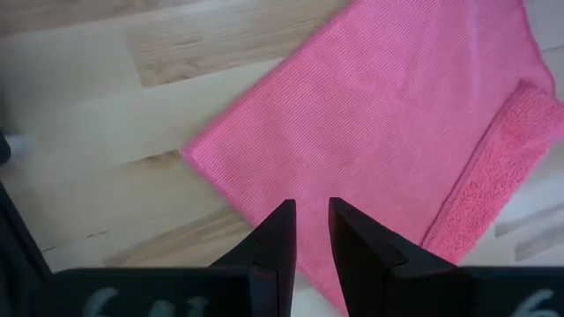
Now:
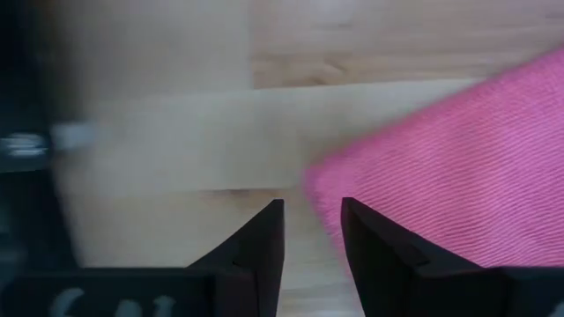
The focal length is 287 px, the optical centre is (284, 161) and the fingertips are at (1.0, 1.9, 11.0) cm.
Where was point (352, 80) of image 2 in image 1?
[203, 72]
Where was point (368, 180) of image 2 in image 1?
[223, 149]
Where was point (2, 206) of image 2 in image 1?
out of view
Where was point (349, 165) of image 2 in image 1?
[210, 139]
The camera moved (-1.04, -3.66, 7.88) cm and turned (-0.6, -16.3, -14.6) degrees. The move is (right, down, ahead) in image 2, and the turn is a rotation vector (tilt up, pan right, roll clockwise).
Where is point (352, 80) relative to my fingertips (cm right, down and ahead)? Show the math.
Match in image 1: (203, 72)
Lens distortion: small
With the camera's turn undone = (203, 72) rotated by (0.6, 16.3, 14.6) degrees = (310, 64)
Disparity in x = 310 − 352 = -42 px
Pixels from centre = 310 − 284 = 26 px
Depth = (focal length × move right − pixels from centre × move ahead) / disparity = (287 × (-1.04) − 26 × 7.88) / (-42) = (-298.48 − 204.88) / (-42) = -503.36 / (-42) = 12.0 cm
Right of the camera = (x − centre x) × depth / focal length = (352 − 284) × 12.0 / 287 = 2.8 cm
Down from the camera = (y − centre y) × depth / focal length = (80 − 161) × 12.0 / 287 = -3.4 cm
From the fingertips = (right, down, depth) − fingertips = (2.8, -3.4, 12.0) − (1.0, 1.9, 11.0) = (1.8, -5.3, 1.0) cm
If I closed now, would that point be between the fingertips? no
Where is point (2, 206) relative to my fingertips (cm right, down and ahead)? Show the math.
Match in image 1: out of view, so can't triangulate
Depth by eye ≈ 11.9 cm
Right of the camera ≈ -11.9 cm
Down from the camera ≈ 1.9 cm
From the fingertips = (right, down, depth) − fingertips = (-11.9, 1.9, 11.9) − (1.0, 1.9, 11.0) = (-12.9, 0.0, 0.9) cm
If I closed now, would that point be between the fingertips? no
